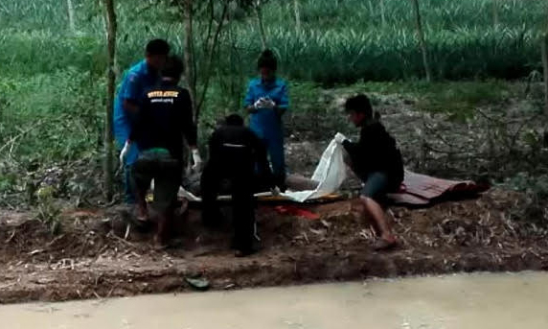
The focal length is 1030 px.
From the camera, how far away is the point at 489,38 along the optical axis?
17914 millimetres

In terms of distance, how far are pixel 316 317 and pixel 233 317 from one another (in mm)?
515

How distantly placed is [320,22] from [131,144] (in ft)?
53.9

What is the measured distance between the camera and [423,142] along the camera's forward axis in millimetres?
9920

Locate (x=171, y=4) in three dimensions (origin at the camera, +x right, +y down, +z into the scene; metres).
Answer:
(-0.92, -1.42, 9.22)

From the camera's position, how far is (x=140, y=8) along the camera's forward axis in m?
10.00

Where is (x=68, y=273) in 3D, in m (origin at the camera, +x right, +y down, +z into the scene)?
(-1.39, 0.74, 7.01)

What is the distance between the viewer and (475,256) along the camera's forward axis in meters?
7.51

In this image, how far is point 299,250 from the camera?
24.6 feet

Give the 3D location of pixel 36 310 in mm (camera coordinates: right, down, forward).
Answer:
(-1502, 923, 6564)

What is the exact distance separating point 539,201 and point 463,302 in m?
1.80

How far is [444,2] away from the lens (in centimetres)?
2768

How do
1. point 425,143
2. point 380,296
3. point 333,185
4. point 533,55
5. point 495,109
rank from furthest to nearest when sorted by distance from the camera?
point 533,55 > point 495,109 > point 425,143 > point 333,185 > point 380,296

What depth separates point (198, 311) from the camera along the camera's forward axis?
6518mm

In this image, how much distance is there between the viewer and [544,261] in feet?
24.6

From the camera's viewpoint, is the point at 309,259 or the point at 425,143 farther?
the point at 425,143

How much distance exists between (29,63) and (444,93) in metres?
5.94

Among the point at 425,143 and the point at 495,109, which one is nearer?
the point at 425,143

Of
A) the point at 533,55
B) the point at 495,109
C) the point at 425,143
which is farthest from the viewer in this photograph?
the point at 533,55

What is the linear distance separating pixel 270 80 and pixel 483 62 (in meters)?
8.57

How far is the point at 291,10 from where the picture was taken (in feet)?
74.5

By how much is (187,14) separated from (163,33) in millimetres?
7453

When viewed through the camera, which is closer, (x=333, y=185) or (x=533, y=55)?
(x=333, y=185)
